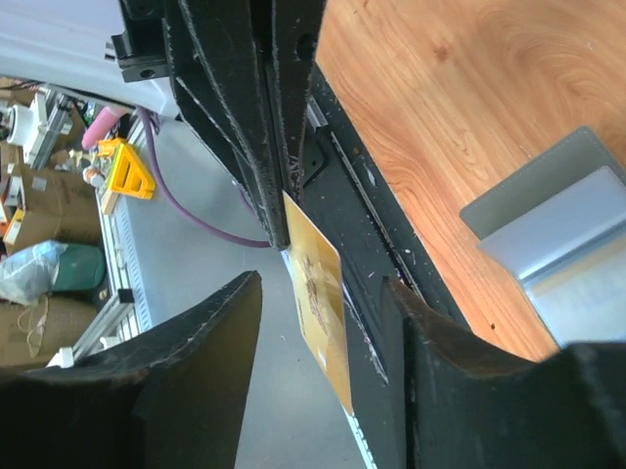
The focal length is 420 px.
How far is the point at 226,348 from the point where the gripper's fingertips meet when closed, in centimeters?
5.1

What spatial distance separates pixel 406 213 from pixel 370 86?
150mm

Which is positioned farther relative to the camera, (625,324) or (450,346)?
(625,324)

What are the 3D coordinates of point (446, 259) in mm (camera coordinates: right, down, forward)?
(119, 22, 367)

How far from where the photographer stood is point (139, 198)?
819mm

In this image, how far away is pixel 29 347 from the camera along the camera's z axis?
308.6 centimetres

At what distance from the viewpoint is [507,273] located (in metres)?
0.330

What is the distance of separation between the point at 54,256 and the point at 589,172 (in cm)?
320.3

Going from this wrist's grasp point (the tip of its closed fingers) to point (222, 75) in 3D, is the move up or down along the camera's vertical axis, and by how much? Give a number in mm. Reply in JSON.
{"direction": "up", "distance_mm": 67}

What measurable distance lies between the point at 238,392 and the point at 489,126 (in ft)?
1.055

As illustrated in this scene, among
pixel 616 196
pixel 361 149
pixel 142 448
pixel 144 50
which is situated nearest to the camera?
pixel 142 448

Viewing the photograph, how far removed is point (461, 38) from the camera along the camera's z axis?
1.238 ft

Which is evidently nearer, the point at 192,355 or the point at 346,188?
the point at 192,355

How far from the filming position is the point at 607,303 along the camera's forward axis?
0.885ft

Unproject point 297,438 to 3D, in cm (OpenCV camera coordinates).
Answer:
(-1.6, 22.8, 47.0)

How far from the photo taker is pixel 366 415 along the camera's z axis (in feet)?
1.331

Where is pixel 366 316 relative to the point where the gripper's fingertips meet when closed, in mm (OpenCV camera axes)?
(52, 65, 273)

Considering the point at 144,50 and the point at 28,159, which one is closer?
the point at 144,50

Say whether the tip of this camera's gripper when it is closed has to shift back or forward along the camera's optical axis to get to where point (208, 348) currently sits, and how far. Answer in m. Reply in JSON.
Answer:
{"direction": "back", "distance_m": 0.057}

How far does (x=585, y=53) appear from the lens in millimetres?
303

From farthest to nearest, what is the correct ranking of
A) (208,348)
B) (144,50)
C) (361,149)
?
(361,149) > (144,50) > (208,348)

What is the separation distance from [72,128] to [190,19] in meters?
1.310

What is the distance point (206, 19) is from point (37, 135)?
1362mm

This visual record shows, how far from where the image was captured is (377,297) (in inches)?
16.26

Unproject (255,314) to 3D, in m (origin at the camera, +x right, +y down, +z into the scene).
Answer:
(-0.019, 0.026, 0.141)

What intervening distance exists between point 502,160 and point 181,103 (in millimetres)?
266

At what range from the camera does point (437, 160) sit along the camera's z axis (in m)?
0.383
